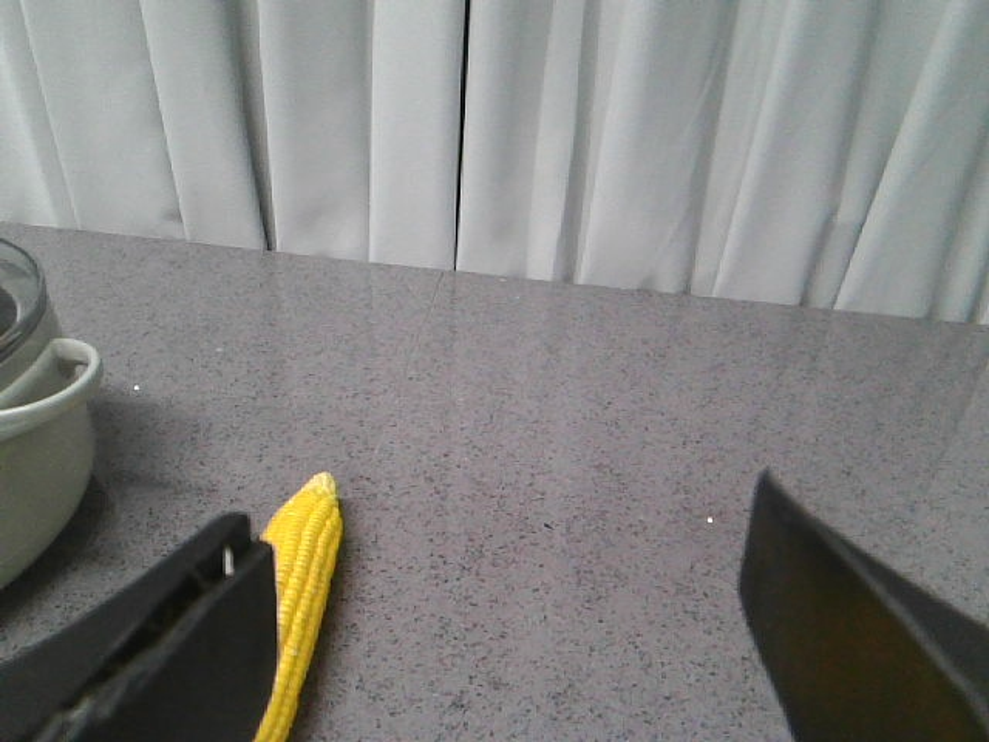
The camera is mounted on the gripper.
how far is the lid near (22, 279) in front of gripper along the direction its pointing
30.7 centimetres
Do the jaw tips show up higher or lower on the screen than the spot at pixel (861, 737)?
higher
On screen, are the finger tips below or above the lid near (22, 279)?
below
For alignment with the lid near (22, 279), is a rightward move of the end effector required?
no
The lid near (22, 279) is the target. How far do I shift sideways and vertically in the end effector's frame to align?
left: 26.0 centimetres / down: 3.8 centimetres
